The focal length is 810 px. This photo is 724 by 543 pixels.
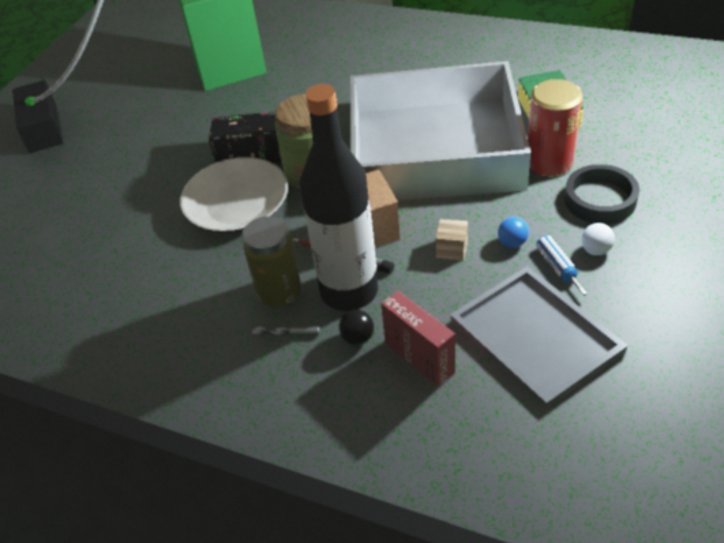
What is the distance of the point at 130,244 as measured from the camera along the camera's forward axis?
3.744ft

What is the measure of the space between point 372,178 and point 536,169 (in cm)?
24.2

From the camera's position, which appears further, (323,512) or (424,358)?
(424,358)

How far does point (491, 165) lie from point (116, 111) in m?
0.66

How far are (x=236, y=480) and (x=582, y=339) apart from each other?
0.46 metres

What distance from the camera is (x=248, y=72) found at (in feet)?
4.57

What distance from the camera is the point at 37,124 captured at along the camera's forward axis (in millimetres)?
1281

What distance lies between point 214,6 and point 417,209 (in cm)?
48.4

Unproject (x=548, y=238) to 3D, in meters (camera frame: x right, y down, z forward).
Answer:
(0.238, -0.043, 1.051)

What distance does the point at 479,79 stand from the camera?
1.26 meters

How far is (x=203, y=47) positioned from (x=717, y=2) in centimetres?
175.1

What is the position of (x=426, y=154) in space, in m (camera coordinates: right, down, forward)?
(0.095, -0.173, 1.214)

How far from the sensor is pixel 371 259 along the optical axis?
3.235 feet

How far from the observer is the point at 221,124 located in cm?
122.5

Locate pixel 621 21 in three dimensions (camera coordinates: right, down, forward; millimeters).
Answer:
(857, -829, 2740)

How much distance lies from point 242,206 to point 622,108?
23.37 inches

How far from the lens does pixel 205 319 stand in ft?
3.39

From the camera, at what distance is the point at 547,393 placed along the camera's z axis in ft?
2.99

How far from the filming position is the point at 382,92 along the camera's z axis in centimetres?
127.4
